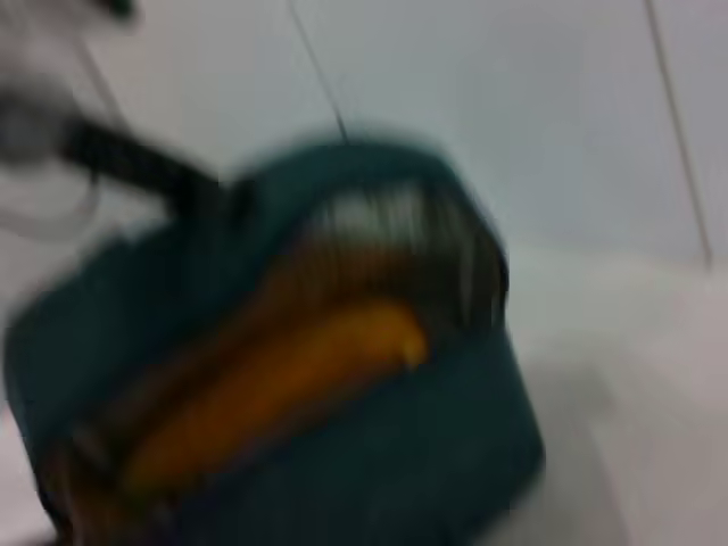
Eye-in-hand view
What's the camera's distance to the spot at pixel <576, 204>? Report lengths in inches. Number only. 20.7
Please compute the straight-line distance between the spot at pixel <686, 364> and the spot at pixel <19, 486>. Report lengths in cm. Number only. 52.1
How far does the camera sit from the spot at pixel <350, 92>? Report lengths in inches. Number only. 27.0
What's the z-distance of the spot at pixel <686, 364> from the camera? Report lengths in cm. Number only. 41.4
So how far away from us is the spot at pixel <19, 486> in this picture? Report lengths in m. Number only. 0.577
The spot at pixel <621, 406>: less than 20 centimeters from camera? No.
